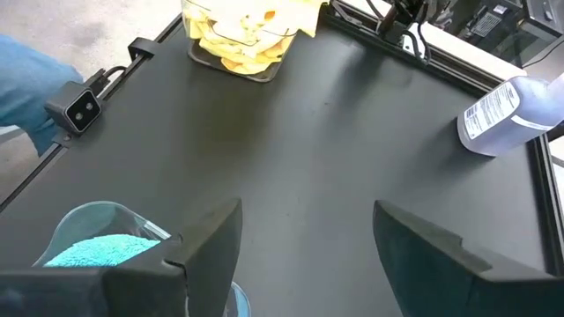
shift to point the jaws at the turquoise cloth seen at column 102, row 251 - 153 mm left; 89 mm down
forward distance from the gripper tips along the approach axis to the turquoise cloth seen at column 102, row 251 - 87 mm
